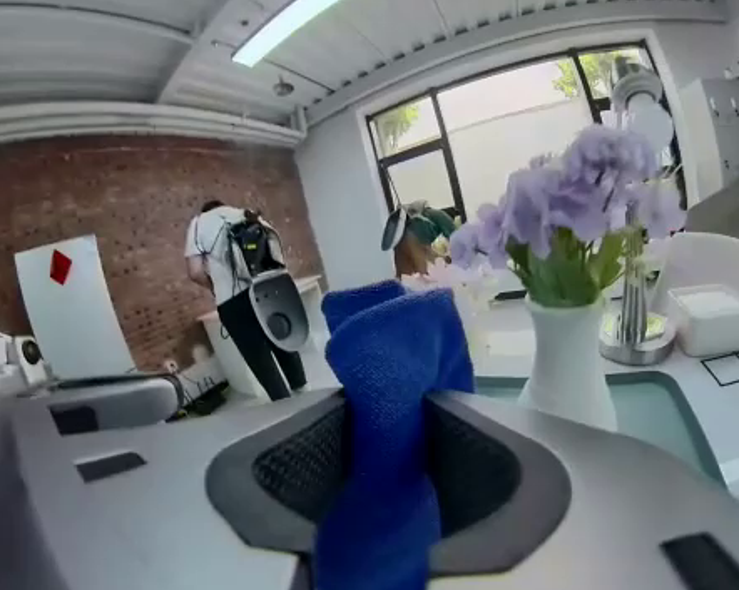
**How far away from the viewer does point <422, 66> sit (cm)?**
203.3 centimetres.

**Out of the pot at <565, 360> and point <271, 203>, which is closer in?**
The pot at <565, 360>.

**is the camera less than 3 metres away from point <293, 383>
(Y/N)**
Y.

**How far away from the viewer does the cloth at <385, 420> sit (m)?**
0.089 metres.

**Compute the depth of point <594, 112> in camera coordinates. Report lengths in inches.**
64.0 inches.

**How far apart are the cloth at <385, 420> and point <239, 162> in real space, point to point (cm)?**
340.5 centimetres.

